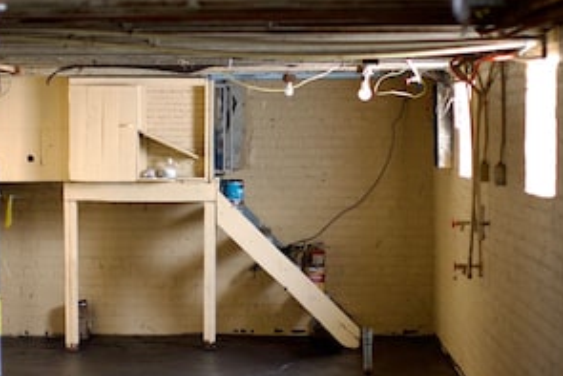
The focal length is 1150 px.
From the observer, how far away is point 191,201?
9.58 m

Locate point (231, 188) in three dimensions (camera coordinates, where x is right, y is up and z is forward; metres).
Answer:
(-0.43, 0.00, 9.94)

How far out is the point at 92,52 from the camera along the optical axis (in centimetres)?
700

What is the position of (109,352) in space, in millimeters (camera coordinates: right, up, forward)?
(-1447, -1383, 9628)

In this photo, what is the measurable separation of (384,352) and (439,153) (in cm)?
173

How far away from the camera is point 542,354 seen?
5727 mm

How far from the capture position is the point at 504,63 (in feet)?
22.7

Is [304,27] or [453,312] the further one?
[453,312]

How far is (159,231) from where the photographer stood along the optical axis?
409 inches

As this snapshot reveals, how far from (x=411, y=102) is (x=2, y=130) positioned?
3.61 meters

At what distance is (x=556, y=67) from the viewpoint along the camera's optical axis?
5.63 m

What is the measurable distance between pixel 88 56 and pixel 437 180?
3.78 metres

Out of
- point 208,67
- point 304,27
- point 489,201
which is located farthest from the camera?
point 208,67

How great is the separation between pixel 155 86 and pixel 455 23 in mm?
4449

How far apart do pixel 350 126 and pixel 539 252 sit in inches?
184

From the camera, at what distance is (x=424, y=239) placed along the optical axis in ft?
34.2

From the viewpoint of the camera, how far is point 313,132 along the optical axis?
34.3ft

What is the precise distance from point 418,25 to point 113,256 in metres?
5.60

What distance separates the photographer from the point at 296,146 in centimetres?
1047

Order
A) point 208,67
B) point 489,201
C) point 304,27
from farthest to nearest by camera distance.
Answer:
point 208,67, point 489,201, point 304,27

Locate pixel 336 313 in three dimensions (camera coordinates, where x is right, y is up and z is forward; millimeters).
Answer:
(467, -1064, 9699)

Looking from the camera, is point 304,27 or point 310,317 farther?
point 310,317
